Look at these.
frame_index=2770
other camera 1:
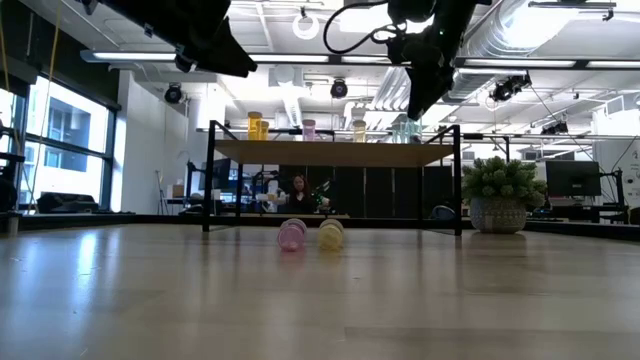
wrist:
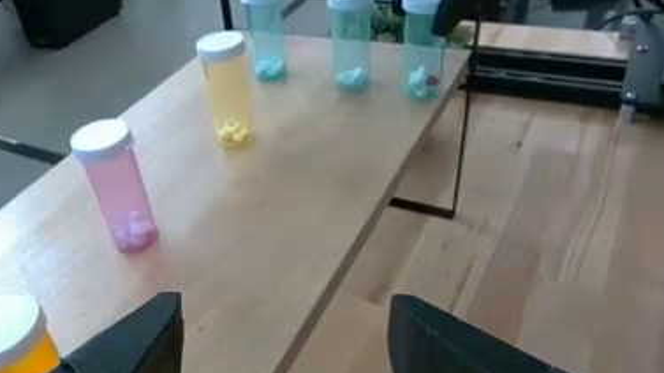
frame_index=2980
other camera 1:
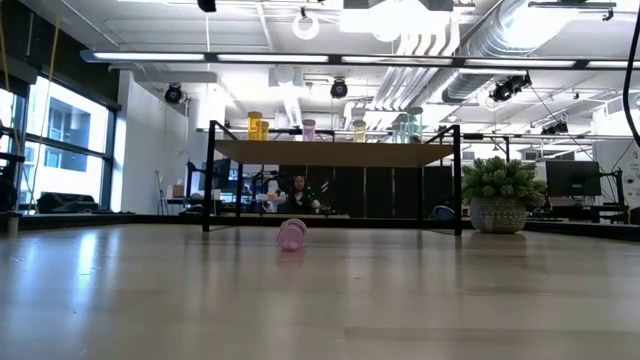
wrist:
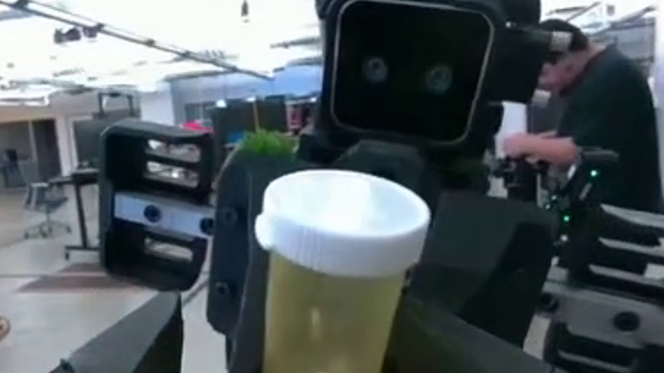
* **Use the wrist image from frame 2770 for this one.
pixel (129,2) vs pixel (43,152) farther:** Pixel (129,2).
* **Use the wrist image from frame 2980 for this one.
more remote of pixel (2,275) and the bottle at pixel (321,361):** Pixel (2,275).
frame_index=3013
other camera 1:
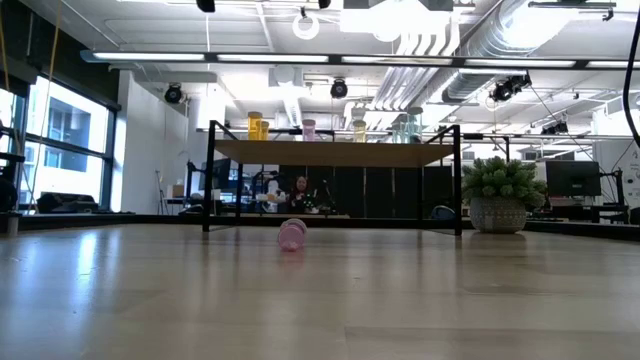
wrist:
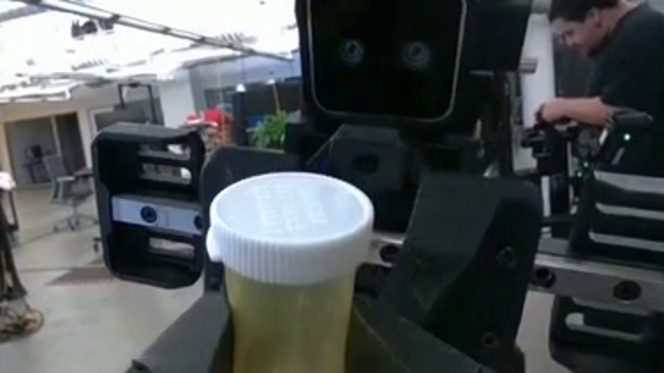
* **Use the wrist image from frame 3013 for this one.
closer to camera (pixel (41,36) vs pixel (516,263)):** Pixel (516,263).
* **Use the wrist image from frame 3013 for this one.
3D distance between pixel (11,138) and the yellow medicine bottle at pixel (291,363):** 225 in.
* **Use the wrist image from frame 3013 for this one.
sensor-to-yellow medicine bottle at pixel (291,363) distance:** 4 in.
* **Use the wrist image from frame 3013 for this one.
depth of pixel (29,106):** 197 in.
